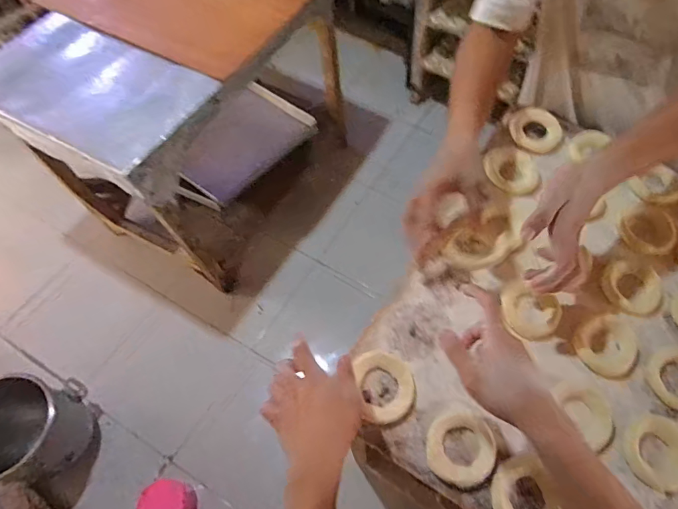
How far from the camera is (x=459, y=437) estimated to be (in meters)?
0.523

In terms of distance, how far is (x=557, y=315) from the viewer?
0.569 meters

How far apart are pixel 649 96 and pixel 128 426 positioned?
5.462ft

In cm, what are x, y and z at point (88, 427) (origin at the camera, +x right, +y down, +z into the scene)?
(-77.1, 53.8, 146.0)

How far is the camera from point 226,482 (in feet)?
4.746

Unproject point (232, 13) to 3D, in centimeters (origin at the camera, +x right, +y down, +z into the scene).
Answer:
(-29.9, -68.5, 129.4)

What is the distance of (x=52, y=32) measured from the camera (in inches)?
50.61

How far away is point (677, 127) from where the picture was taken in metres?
0.671

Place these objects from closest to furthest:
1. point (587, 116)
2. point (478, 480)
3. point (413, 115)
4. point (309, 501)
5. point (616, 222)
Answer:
1. point (309, 501)
2. point (478, 480)
3. point (616, 222)
4. point (587, 116)
5. point (413, 115)

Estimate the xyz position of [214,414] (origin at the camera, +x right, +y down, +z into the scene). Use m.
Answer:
(-0.407, 0.528, 1.510)

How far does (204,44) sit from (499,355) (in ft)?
3.965

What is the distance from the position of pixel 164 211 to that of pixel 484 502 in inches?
40.78

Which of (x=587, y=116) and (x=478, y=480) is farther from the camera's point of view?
(x=587, y=116)

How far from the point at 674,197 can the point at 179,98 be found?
107.0cm

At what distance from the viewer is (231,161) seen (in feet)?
5.597

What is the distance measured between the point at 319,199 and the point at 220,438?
94.3 centimetres

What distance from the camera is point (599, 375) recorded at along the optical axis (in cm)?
53.0

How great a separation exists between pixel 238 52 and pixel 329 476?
1189 millimetres

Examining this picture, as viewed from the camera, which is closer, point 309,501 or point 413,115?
point 309,501

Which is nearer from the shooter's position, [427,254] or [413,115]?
[427,254]

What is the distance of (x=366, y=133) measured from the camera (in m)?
1.898

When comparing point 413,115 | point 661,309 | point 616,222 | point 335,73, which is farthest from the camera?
point 413,115

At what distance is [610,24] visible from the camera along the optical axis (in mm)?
636
